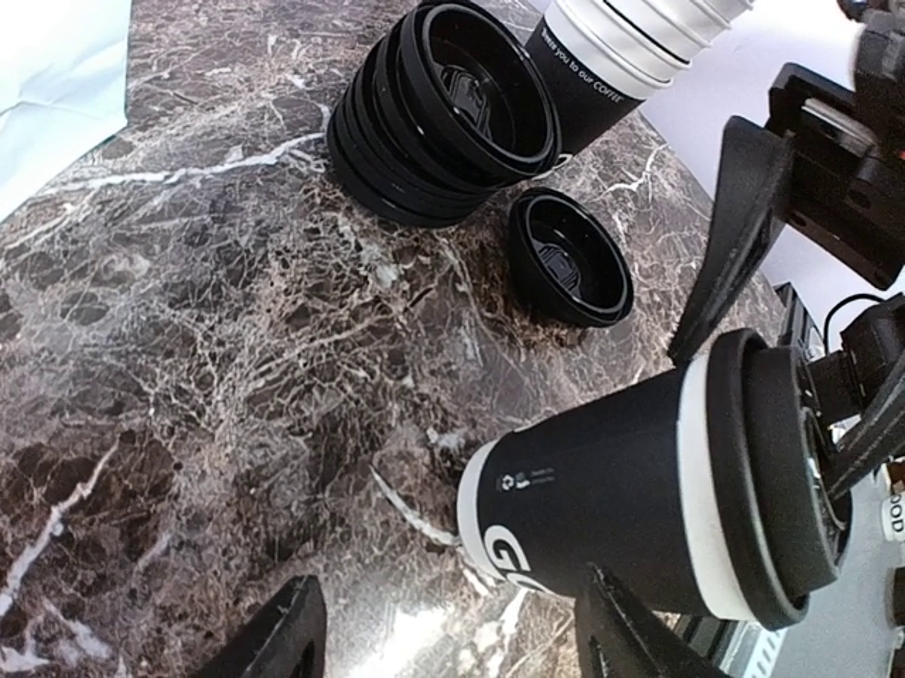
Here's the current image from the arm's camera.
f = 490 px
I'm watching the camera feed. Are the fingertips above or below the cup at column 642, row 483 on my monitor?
Below
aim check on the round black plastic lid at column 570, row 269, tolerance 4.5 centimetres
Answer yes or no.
No
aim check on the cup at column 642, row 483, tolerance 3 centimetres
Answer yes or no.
No
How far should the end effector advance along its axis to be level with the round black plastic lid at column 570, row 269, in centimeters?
About 20.6 centimetres
